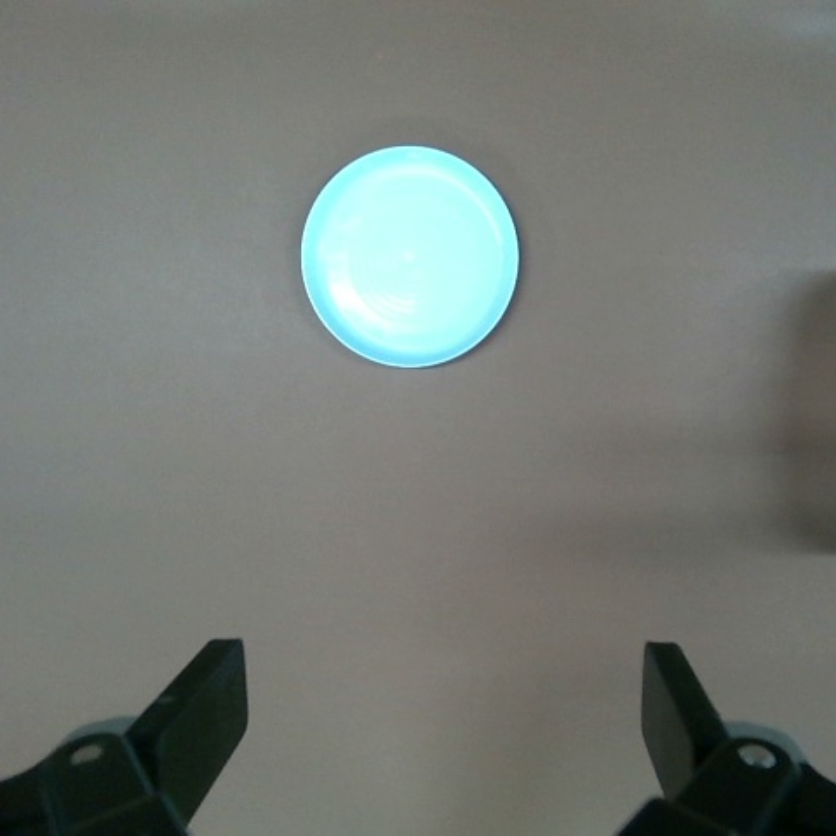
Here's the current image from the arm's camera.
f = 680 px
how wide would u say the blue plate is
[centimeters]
18.4 cm
